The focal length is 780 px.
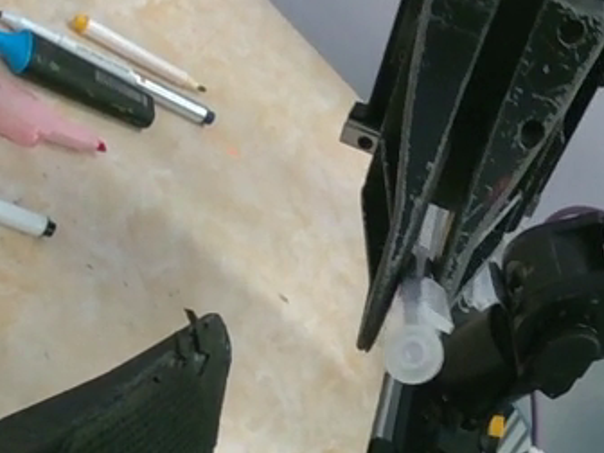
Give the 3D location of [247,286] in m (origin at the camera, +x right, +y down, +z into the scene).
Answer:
(-0.029, 0.034, 0.449)

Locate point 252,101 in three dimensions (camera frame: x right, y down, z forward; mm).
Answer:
(-32, -87, 561)

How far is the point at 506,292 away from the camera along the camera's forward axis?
464 mm

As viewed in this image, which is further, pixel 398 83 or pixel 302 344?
pixel 302 344

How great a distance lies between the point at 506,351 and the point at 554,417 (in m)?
0.187

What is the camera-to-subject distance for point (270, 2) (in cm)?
66.9

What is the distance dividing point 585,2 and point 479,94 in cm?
4.2

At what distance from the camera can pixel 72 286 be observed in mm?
368

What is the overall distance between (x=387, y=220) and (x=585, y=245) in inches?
8.71

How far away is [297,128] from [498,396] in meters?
0.245

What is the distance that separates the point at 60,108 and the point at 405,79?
228mm

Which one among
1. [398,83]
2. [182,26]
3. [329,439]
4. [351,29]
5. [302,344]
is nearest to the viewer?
[398,83]

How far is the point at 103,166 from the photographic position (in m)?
0.423

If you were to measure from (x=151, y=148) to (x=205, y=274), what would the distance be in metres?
0.081

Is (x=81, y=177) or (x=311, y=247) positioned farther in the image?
(x=311, y=247)

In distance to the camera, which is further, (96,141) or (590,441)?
(590,441)

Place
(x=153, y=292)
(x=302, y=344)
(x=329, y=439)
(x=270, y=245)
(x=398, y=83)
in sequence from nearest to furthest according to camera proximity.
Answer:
1. (x=398, y=83)
2. (x=153, y=292)
3. (x=329, y=439)
4. (x=302, y=344)
5. (x=270, y=245)

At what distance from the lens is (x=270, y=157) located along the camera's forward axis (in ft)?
1.770

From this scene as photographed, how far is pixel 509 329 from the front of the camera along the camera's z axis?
0.459 metres

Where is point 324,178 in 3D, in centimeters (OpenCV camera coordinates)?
(1.8, -3.5, 57.5)

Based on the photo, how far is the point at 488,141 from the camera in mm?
235

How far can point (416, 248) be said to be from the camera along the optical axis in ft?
0.793

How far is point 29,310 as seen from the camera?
1.135 ft
